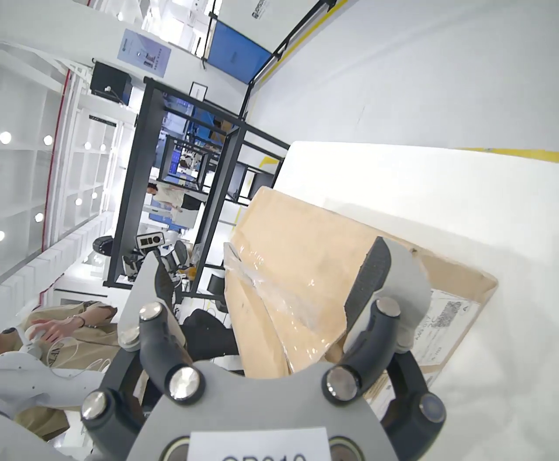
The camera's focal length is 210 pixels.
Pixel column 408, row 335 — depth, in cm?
7.6
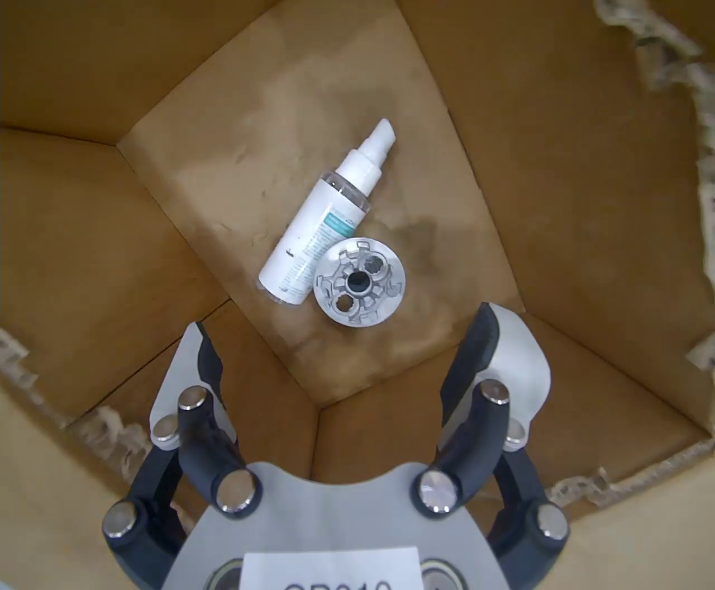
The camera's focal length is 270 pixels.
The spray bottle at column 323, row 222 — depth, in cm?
17.7
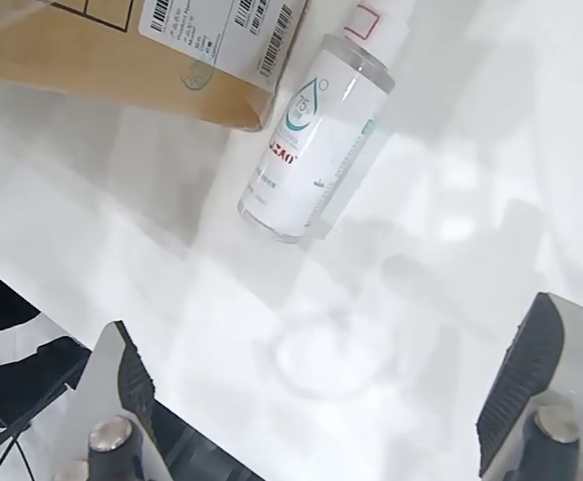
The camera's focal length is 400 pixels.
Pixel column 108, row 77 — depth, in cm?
15.1
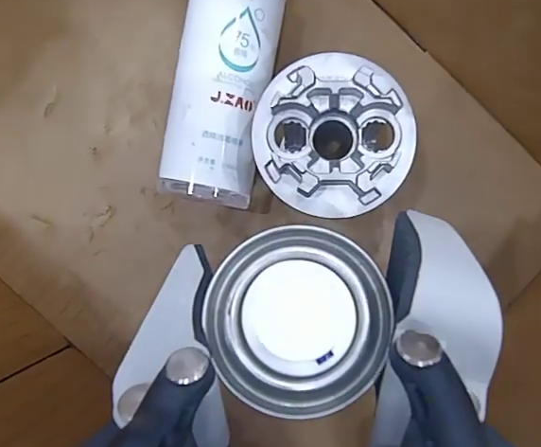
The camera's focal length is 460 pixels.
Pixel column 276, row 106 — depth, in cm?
16.0
